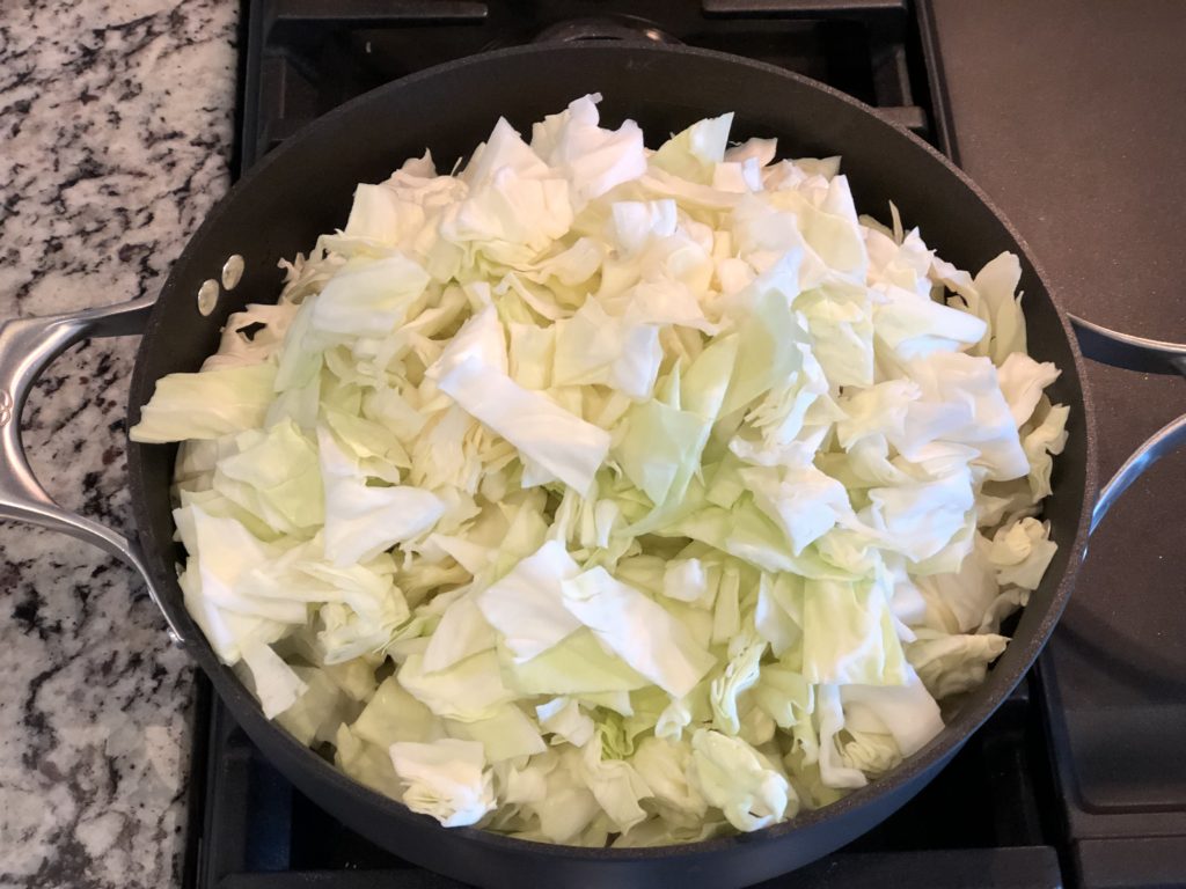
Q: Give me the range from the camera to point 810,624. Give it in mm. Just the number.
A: 509
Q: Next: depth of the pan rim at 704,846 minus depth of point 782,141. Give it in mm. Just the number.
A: -162
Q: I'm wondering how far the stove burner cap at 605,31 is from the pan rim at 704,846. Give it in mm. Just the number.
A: 377
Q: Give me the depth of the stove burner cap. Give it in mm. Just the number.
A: 708
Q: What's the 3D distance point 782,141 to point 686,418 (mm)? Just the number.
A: 190
